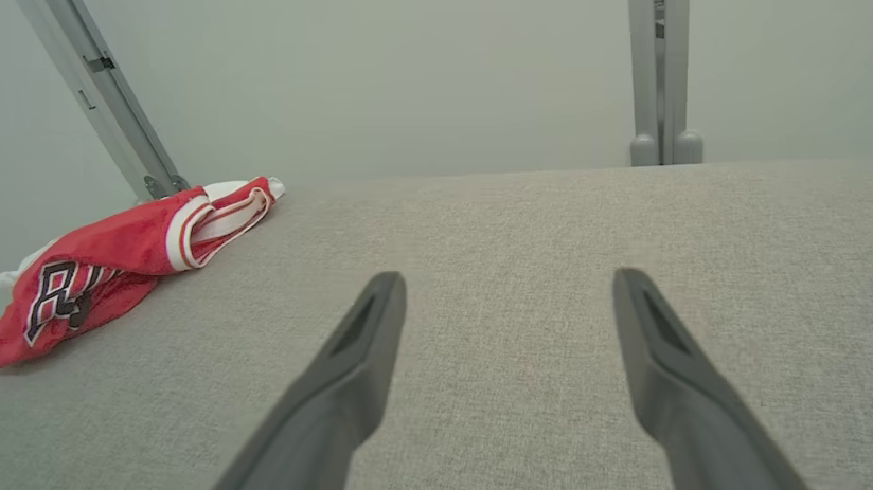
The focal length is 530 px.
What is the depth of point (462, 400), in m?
0.28
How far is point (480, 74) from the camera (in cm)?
82.9
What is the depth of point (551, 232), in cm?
39.6
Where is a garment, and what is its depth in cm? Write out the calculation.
Pixel: (87, 278)
Endpoints: (103, 220), (142, 299)
Apparent span = √((142 - 103)² + (299 - 220)²) = 88 px
True span ≈ 7.2 cm
Distance = focal length × true span / apparent span = 530 × 7.2 / 88 = 43.4 cm
